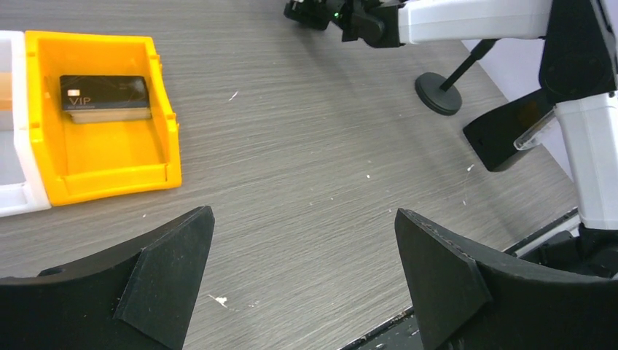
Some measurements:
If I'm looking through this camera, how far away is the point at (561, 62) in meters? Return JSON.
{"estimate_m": 0.346}
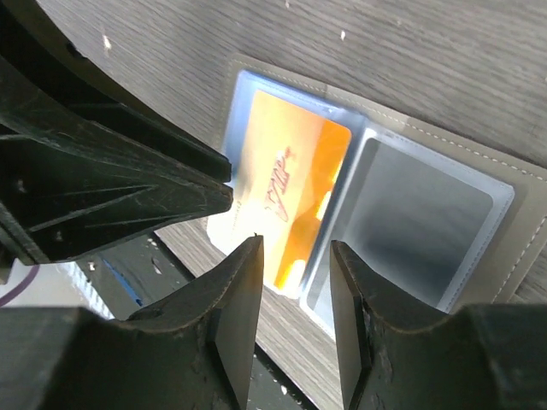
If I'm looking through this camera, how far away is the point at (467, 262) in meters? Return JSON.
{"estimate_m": 0.134}
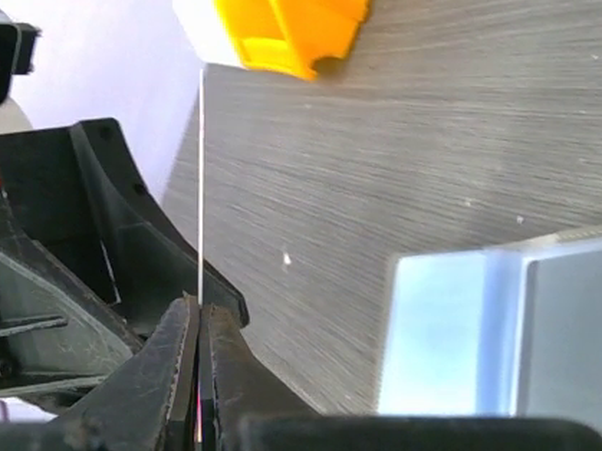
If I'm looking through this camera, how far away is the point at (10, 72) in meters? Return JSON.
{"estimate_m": 0.261}
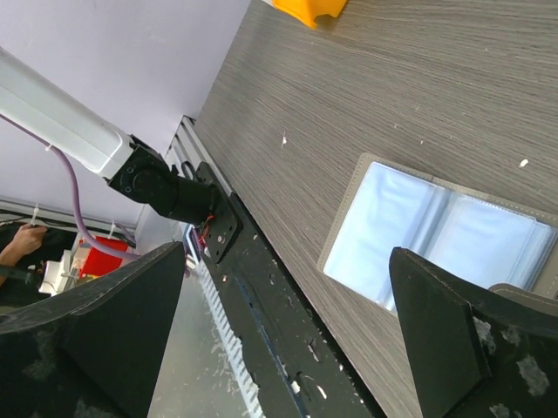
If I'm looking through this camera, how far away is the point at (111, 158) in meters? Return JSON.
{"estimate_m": 0.451}
